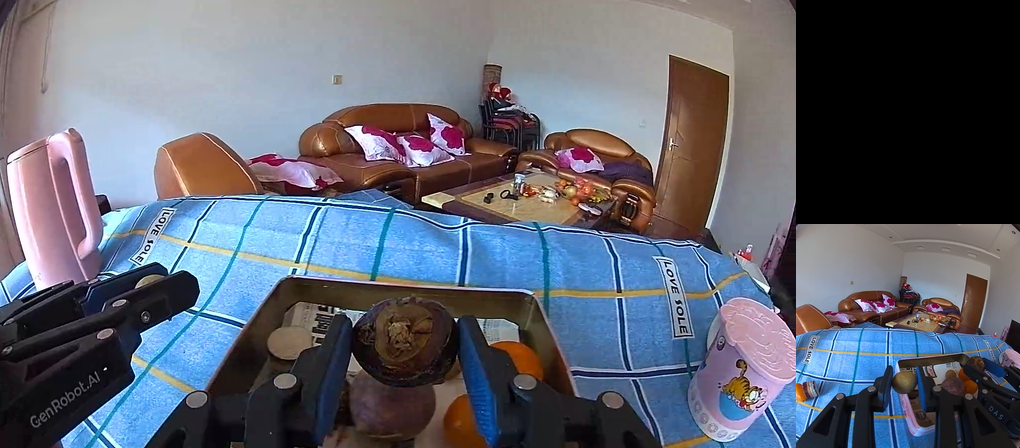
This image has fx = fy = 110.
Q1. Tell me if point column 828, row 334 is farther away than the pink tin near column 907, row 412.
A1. yes

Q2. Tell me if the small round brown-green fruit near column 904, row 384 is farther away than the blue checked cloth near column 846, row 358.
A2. no

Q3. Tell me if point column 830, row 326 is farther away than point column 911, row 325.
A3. no

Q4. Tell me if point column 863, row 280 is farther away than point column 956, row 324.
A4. no

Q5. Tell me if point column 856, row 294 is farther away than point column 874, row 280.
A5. no

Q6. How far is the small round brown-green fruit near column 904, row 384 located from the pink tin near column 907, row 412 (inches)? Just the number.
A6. 2.9

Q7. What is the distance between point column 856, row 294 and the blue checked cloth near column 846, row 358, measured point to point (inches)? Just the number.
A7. 97.5

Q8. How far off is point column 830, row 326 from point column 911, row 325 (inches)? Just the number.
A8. 42.5

